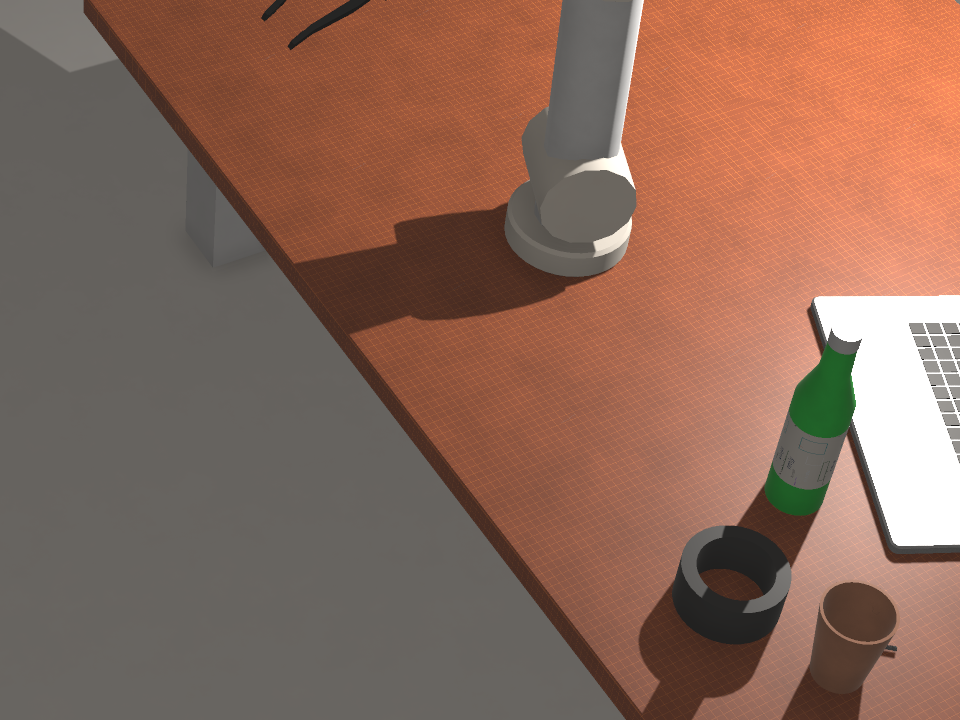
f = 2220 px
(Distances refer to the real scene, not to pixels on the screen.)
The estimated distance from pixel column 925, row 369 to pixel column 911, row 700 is 0.4 meters.
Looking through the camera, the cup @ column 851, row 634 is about 2.1 meters away.
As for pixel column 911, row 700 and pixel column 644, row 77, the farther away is pixel column 644, row 77.
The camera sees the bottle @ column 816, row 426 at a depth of 2.1 meters.
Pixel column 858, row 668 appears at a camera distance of 2.0 meters.
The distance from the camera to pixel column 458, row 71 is 2.6 meters.
